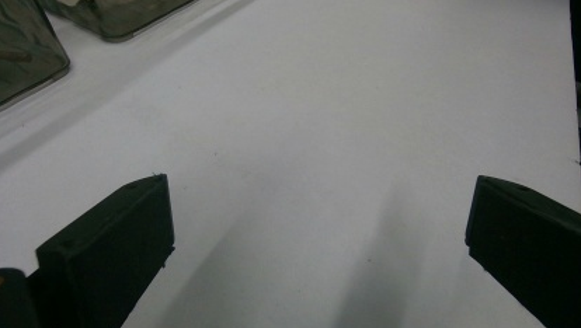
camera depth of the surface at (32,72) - 0.148 m
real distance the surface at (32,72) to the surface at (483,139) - 0.236 m
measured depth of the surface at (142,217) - 0.071 m
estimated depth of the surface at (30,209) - 0.117 m
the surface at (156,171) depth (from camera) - 0.133 m
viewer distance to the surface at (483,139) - 0.168 m
